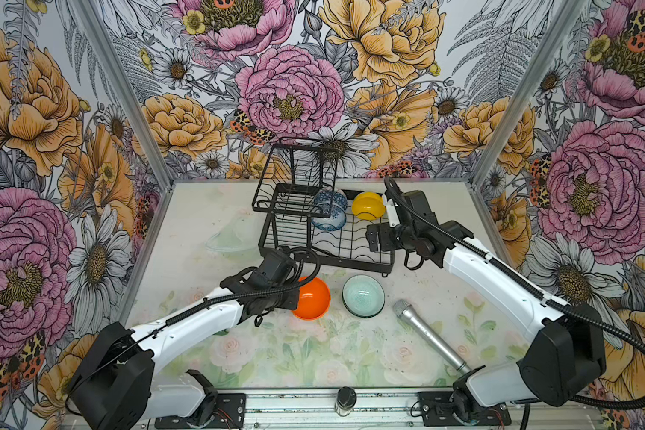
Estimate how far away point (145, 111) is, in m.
1.05
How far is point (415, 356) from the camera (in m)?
0.84
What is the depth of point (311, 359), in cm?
83.7
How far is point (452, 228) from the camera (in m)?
0.59
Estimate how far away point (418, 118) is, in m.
1.07
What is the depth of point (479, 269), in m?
0.52
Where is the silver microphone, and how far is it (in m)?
(403, 307), 0.879 m
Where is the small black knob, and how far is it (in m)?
(346, 396), 0.686 m
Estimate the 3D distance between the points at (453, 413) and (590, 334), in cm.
43.3
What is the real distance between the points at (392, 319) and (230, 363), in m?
0.45
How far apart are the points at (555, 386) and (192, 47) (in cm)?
105.8
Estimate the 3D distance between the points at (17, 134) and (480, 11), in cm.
109.1
